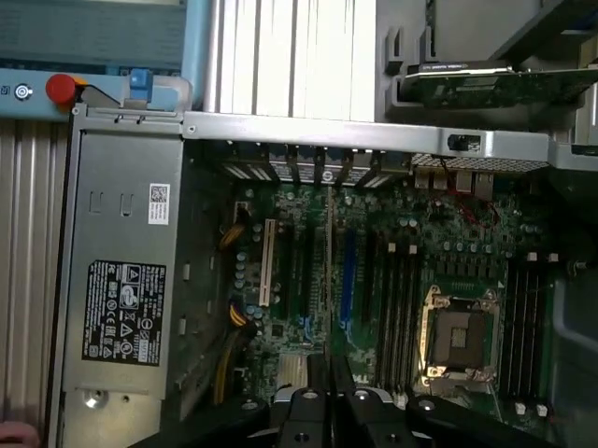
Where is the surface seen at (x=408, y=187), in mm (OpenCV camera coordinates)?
(111, -41, 369)

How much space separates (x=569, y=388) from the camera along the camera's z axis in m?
0.338

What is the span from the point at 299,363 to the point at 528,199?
0.285 meters

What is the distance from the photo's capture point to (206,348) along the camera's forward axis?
0.321 meters

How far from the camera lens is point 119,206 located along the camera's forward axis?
0.758 feet

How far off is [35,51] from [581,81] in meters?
0.513

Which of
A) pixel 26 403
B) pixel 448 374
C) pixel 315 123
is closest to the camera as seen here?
pixel 315 123

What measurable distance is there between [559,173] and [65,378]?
395 millimetres

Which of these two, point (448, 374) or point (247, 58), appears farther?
point (247, 58)

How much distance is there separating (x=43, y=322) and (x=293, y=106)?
0.357 m

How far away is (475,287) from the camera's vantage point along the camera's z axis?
370 mm

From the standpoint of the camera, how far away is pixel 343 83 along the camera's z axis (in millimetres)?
394

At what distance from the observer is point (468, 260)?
1.214 ft

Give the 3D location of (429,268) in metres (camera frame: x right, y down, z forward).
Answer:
(0.133, 0.041, 0.372)

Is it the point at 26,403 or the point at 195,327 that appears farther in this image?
the point at 26,403

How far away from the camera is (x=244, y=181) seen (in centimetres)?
37.9

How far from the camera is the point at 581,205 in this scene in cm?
33.4

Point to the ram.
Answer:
(329, 281)
